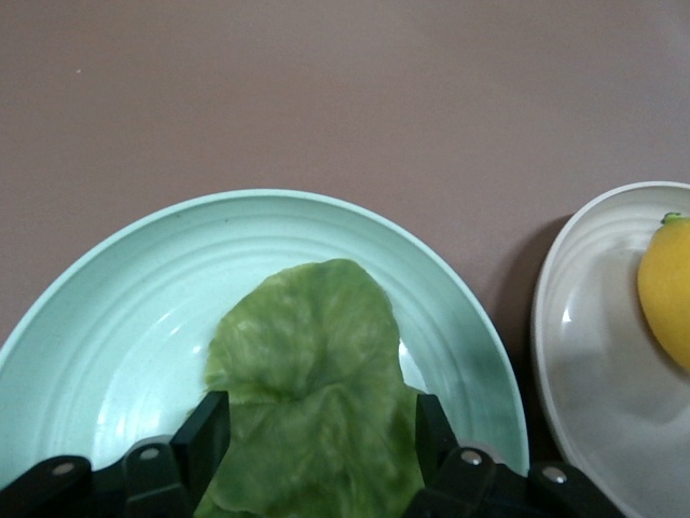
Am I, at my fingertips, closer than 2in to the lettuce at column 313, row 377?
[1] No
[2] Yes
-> 2
